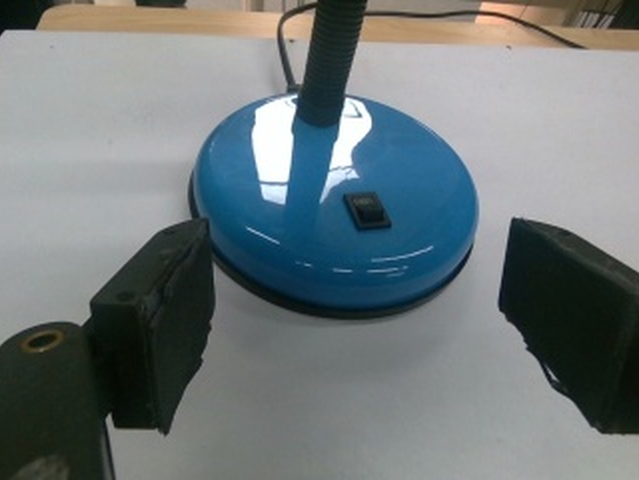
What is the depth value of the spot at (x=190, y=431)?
5.5 inches.
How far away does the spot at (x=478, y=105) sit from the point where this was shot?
12.7 inches.
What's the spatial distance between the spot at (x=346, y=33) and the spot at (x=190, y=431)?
6.8 inches.
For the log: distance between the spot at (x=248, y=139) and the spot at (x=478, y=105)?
7.7 inches.
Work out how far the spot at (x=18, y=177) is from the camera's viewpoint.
8.1 inches.
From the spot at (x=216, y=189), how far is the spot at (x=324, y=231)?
2.0 inches.
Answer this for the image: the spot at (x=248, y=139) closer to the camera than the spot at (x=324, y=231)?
Nope.
